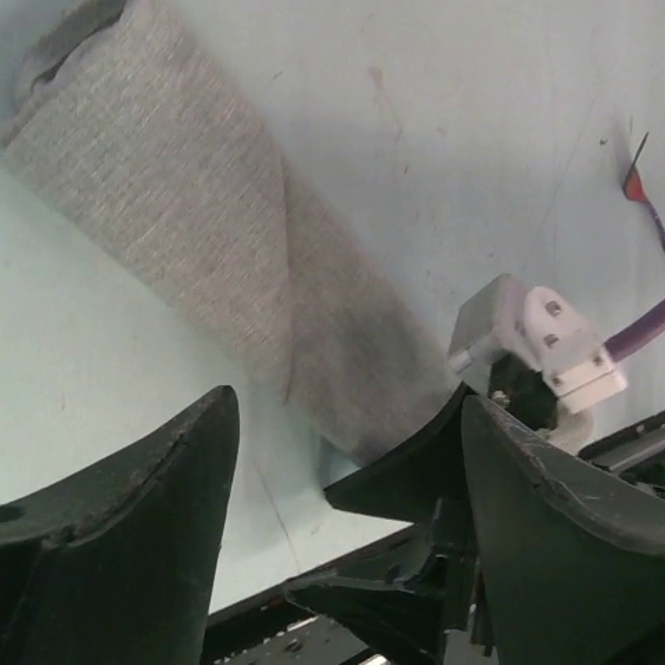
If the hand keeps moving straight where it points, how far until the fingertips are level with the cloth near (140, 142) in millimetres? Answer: 116 mm
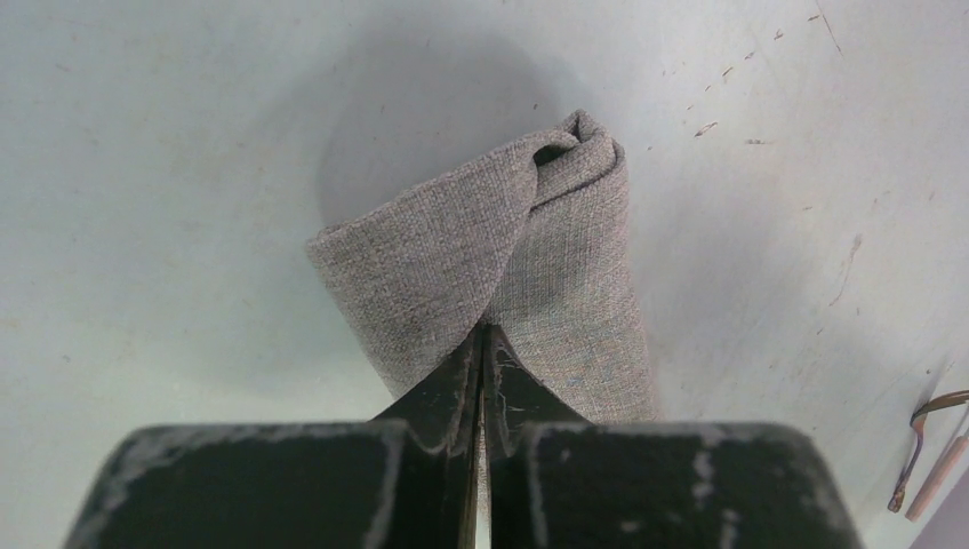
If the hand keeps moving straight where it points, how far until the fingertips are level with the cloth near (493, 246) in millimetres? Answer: 6 mm
